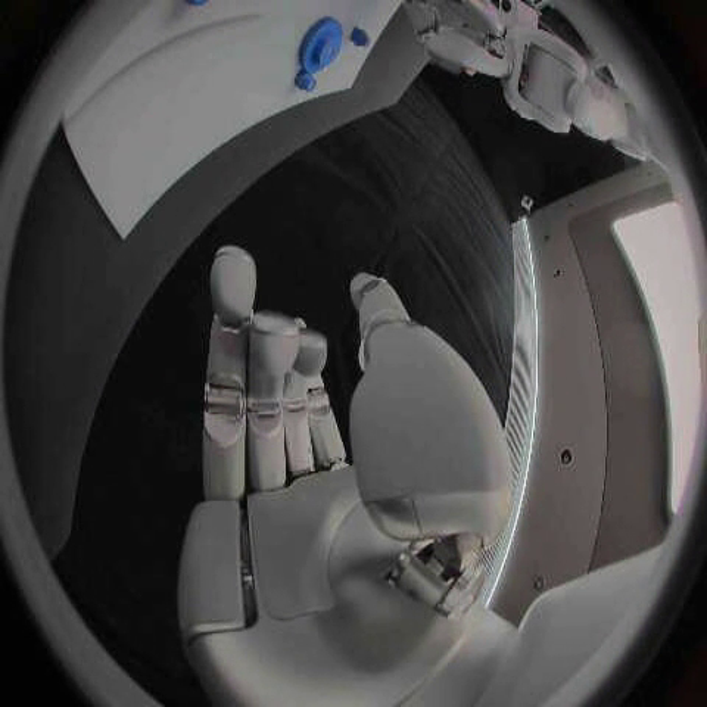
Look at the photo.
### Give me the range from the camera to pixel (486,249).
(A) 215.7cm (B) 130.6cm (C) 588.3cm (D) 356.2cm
(B)

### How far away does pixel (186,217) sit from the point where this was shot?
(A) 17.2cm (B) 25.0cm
(A)

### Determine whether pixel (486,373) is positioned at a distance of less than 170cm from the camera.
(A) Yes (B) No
(A)

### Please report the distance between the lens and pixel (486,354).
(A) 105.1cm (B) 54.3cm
(A)

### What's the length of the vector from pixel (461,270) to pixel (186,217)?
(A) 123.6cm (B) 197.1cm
(A)

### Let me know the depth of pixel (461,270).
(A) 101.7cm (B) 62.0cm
(A)

